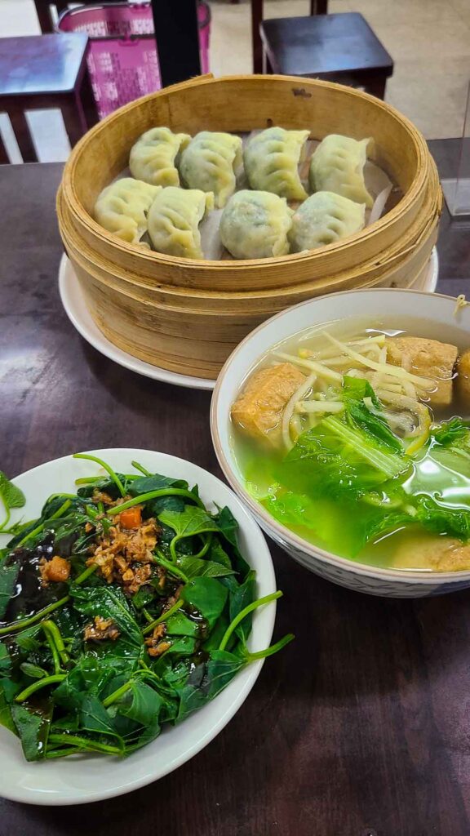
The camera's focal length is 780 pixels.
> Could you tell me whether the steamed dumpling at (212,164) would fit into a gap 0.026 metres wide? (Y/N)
N
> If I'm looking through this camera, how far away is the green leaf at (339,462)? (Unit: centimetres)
Roughly 38.1 centimetres.
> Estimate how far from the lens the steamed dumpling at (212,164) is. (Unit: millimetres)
547 millimetres.
